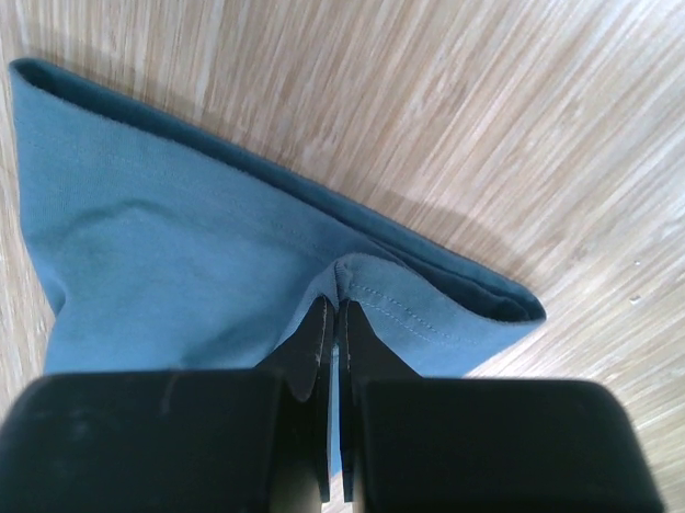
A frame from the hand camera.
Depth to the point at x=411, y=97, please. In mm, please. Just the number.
129

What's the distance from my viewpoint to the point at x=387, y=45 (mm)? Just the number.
121

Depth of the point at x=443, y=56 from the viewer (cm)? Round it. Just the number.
12

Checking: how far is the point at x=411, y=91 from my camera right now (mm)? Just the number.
129

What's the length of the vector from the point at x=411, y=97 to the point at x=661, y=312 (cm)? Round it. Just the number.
14

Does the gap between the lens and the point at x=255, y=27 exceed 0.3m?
no

